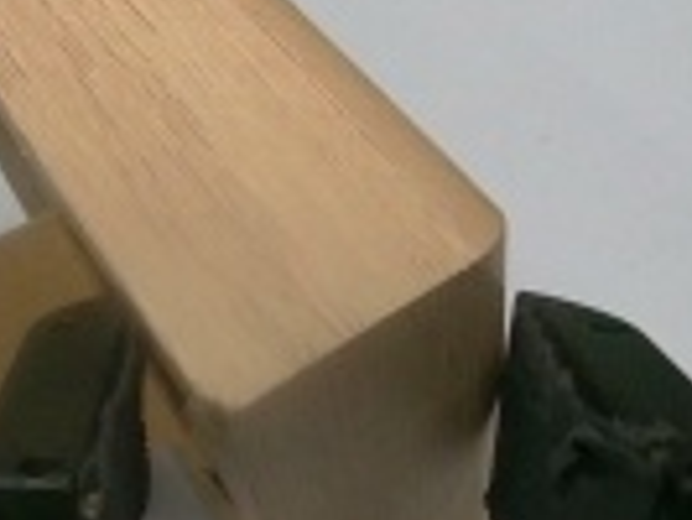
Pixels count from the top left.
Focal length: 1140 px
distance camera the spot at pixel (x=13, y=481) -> That's 2.7 in.
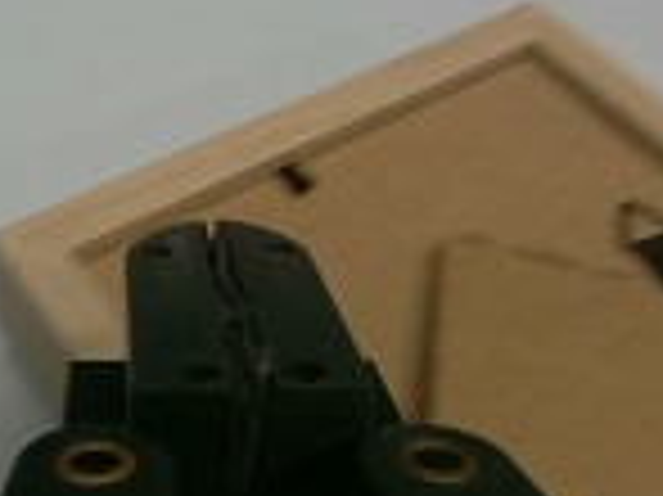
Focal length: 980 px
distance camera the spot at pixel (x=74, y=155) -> That's 7.8 in.
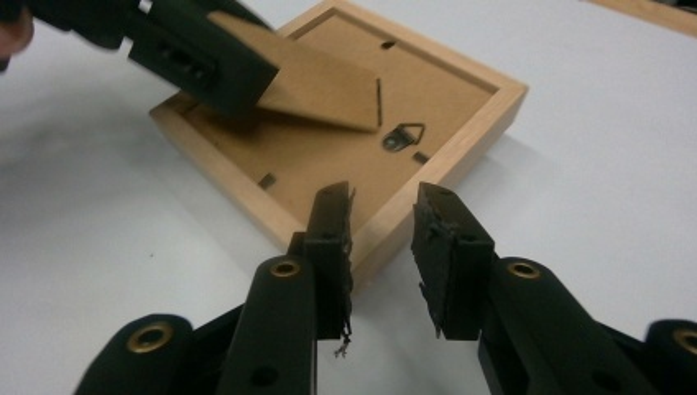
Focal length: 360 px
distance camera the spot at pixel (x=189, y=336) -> That's 2.3 in.
